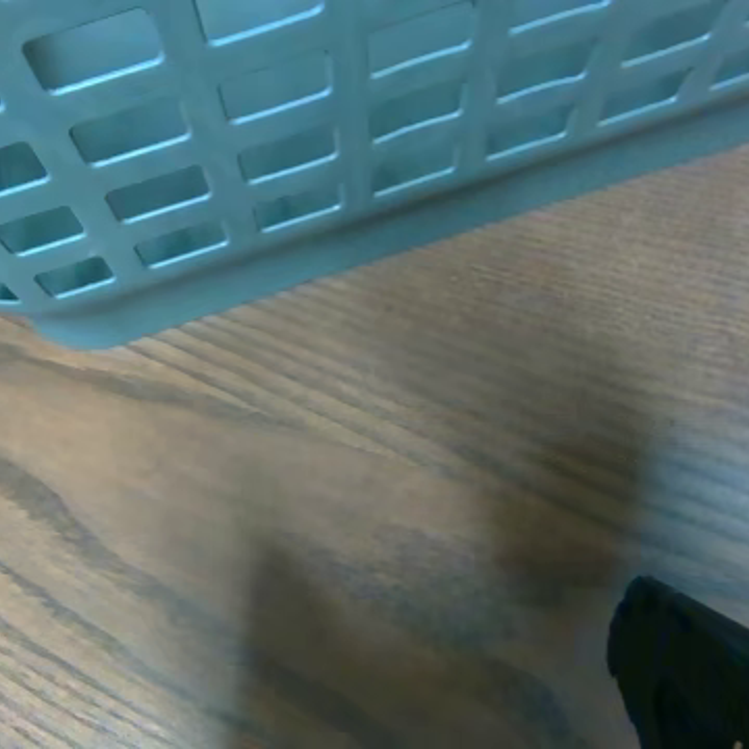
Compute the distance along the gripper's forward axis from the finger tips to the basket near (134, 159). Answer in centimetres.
9.8 centimetres
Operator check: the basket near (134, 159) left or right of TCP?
left
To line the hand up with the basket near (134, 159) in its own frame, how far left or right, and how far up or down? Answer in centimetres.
left by 3.4 centimetres, up by 4.8 centimetres
